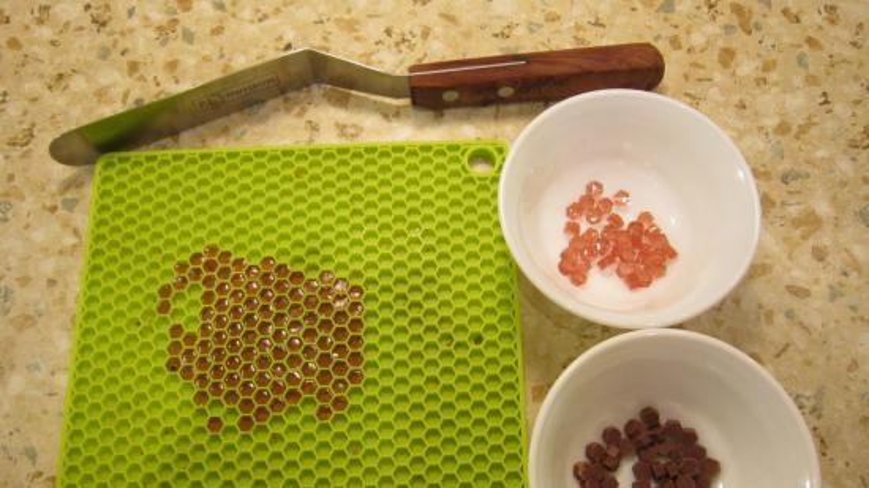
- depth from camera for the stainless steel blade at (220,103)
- 438 mm
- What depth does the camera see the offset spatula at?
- 437 mm
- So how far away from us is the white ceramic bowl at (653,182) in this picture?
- 426 mm
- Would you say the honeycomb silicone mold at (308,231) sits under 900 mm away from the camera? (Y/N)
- Y
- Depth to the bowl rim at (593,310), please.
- 372 mm
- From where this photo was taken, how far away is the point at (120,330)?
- 414 mm
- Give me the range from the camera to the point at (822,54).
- 450 mm
